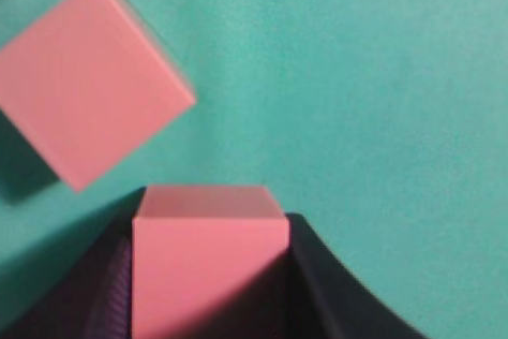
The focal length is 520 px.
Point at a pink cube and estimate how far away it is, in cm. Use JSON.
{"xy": [85, 82], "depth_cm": 10.0}
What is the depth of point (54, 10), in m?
0.099
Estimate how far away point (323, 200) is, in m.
0.136
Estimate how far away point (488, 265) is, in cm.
14.1
